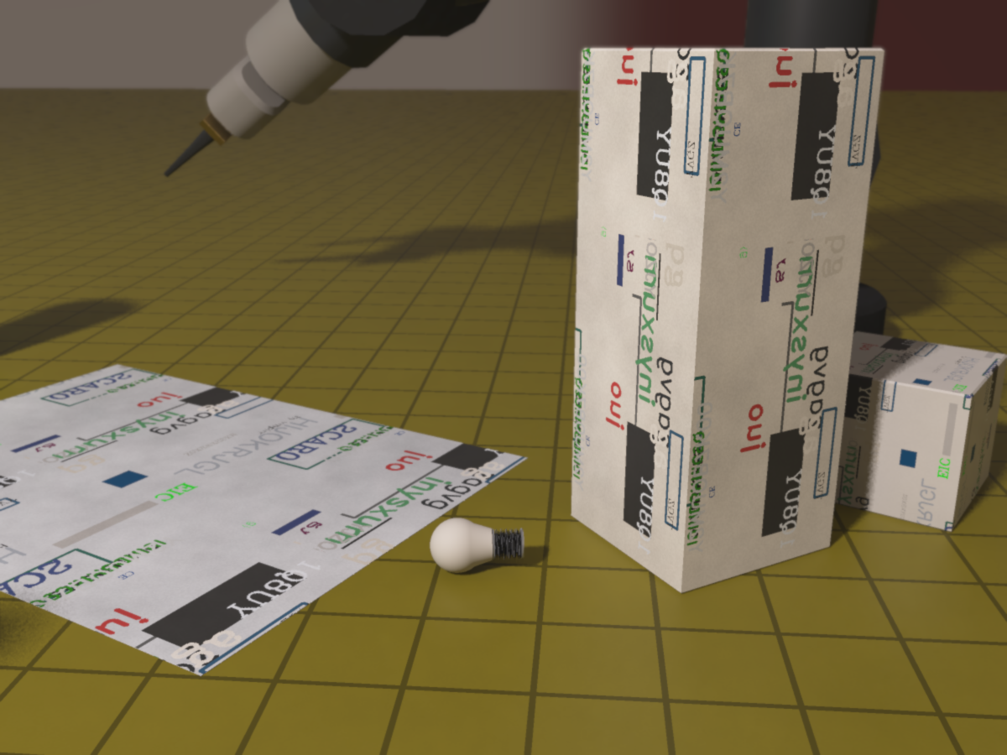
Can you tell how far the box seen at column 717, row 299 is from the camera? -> About 34.1 centimeters.
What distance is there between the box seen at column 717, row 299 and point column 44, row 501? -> About 30.4 centimeters.
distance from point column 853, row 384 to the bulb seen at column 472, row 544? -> About 17.6 centimeters.
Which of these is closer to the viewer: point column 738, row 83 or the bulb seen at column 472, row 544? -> Point column 738, row 83.
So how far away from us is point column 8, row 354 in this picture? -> About 66.1 centimeters.
